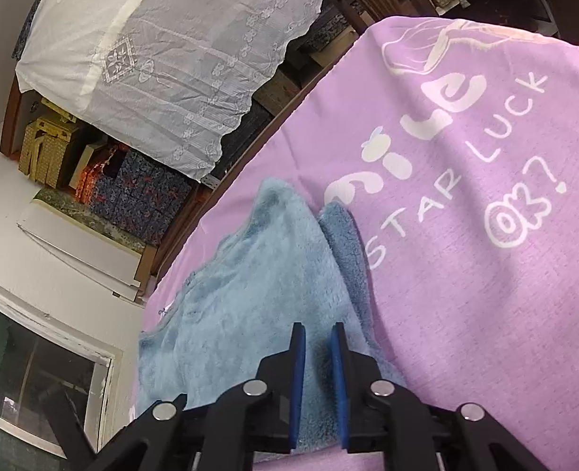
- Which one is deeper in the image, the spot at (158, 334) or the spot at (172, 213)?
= spot at (172, 213)
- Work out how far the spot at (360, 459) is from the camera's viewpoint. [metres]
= 0.110
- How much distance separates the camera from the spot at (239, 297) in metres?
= 0.214
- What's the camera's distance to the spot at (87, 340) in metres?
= 1.110
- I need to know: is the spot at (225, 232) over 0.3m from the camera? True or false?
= True
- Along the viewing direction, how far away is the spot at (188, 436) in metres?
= 0.061
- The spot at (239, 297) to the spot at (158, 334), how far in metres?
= 0.208
